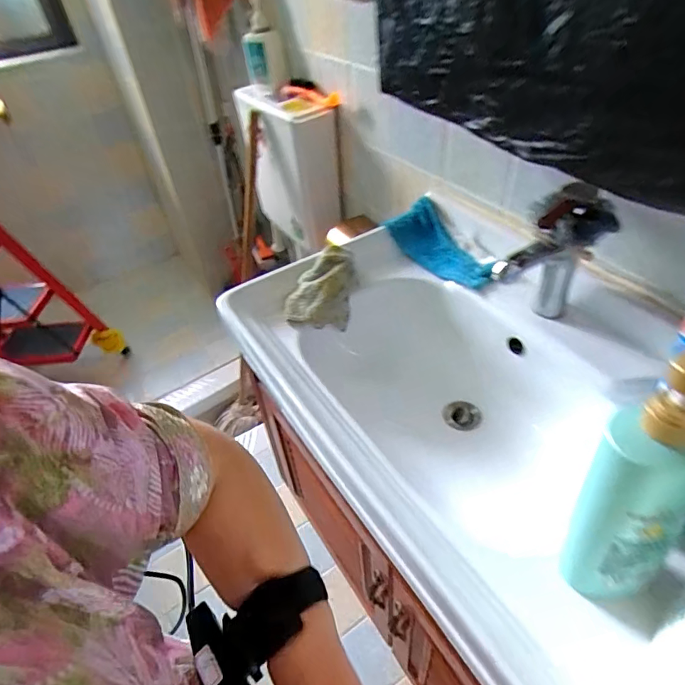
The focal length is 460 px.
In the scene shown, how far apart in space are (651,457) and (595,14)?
1.232 feet

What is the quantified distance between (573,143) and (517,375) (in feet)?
1.214

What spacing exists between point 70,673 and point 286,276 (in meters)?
0.660

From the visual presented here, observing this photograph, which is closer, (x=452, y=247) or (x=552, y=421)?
(x=552, y=421)

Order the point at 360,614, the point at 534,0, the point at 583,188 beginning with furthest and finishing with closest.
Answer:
the point at 360,614 > the point at 583,188 > the point at 534,0

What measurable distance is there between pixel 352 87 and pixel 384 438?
729mm

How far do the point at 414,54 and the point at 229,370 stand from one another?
1317 mm

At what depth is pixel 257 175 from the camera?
130.3 centimetres

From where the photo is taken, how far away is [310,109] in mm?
1071

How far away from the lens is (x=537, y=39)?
1.520 feet

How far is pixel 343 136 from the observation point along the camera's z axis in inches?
44.18

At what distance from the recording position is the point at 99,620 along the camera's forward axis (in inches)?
8.28

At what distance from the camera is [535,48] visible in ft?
1.536

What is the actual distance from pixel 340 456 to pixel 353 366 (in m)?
0.261

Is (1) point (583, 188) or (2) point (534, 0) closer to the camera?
(2) point (534, 0)

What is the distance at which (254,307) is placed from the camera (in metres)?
0.762

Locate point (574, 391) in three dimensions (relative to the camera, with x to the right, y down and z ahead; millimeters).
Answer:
(345, 73, 689)

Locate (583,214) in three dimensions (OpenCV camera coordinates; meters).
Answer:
(0.295, -0.157, 0.569)

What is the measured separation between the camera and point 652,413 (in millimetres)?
329

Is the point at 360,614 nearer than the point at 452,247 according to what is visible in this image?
No

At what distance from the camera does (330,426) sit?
22.94 inches

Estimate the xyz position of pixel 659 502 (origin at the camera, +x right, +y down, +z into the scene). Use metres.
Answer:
(0.234, 0.118, 0.342)

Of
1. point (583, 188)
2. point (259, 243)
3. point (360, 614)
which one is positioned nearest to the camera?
point (583, 188)
